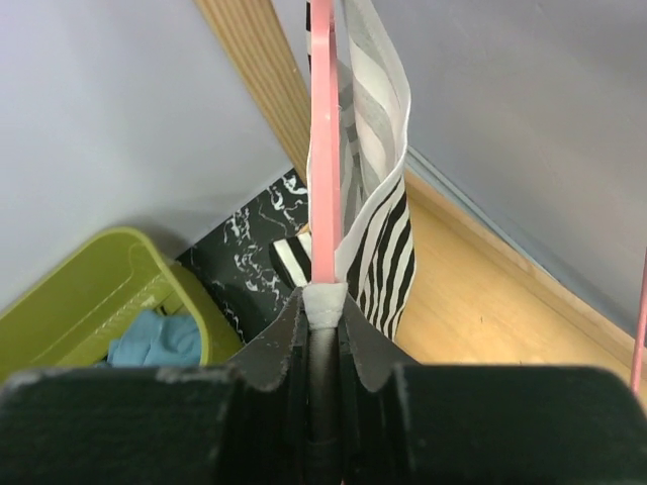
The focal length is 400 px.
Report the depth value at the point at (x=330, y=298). 118 mm
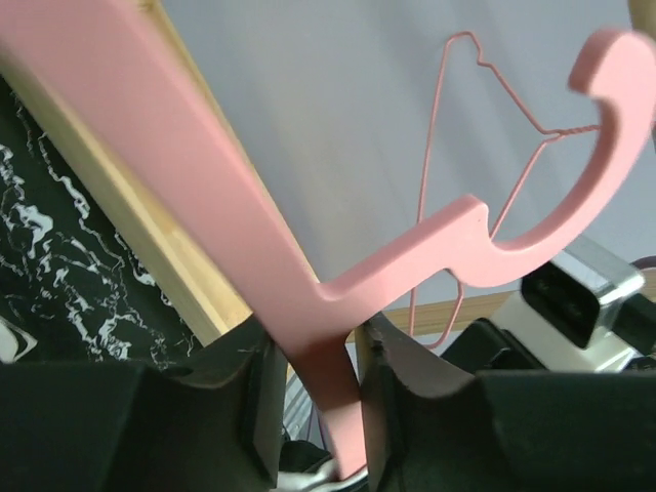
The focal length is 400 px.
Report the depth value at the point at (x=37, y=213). 431 mm
